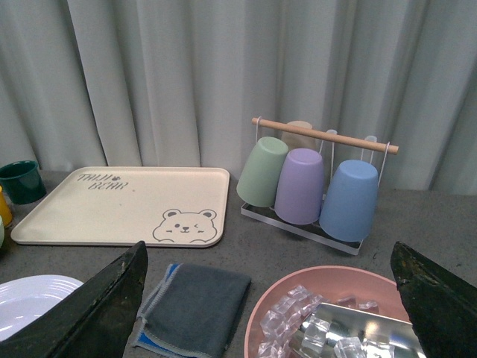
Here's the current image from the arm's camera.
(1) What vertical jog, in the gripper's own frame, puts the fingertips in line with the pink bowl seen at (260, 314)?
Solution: 19.3 cm down.
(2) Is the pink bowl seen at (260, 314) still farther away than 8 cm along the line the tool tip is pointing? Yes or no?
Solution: Yes.
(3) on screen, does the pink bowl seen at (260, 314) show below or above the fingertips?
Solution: Below.
